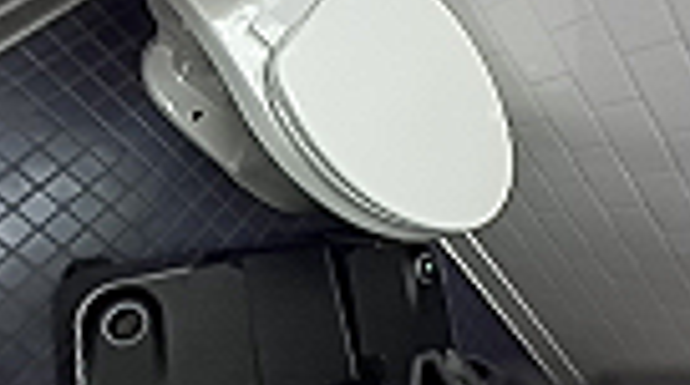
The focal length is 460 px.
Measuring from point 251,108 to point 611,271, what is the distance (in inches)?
34.63

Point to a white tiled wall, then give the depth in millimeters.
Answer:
(651, 134), 710 millimeters

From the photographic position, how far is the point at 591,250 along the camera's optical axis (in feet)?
3.28

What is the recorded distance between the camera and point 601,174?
2.728 ft

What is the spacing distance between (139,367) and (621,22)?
801 millimetres

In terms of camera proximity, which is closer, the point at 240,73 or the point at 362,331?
the point at 240,73

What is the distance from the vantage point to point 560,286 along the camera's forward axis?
1.17m

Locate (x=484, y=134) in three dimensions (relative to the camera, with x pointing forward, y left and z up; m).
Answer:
(0.754, -0.233, 0.097)

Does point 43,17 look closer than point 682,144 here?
No

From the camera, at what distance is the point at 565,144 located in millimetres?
829

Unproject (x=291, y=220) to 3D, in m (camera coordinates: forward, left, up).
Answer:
(1.071, 0.124, -0.065)

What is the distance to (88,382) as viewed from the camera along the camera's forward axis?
0.57 metres

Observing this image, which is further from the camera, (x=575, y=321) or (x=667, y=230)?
(x=575, y=321)

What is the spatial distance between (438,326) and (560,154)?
40.8 cm

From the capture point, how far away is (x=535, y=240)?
1.09m

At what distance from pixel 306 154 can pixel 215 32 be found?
18.6 centimetres

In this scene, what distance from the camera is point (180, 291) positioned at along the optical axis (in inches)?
25.66

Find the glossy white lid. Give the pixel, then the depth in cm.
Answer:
(383, 98), 64.3 cm

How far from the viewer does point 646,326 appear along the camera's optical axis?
1.07m
